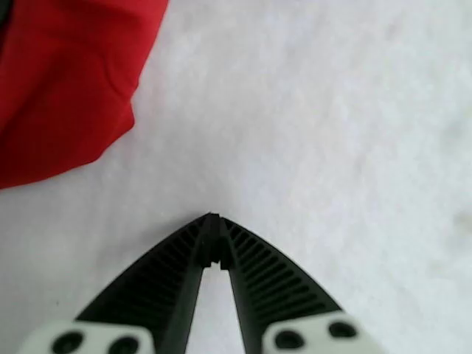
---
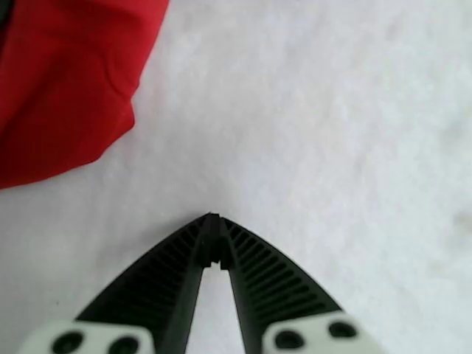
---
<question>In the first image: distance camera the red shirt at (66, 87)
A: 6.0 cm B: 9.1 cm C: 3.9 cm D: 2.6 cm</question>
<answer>B: 9.1 cm</answer>
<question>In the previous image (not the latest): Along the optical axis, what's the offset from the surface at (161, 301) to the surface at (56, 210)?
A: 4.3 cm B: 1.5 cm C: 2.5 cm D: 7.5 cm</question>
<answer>A: 4.3 cm</answer>
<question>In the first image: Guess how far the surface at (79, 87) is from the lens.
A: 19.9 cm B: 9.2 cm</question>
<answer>B: 9.2 cm</answer>
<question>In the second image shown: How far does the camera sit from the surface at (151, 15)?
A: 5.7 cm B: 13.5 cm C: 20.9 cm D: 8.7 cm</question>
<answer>D: 8.7 cm</answer>
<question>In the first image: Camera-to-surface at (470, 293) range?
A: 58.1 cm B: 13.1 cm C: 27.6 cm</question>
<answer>B: 13.1 cm</answer>
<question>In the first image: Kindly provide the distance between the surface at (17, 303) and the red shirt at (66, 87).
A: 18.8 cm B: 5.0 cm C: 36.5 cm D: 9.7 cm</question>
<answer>D: 9.7 cm</answer>
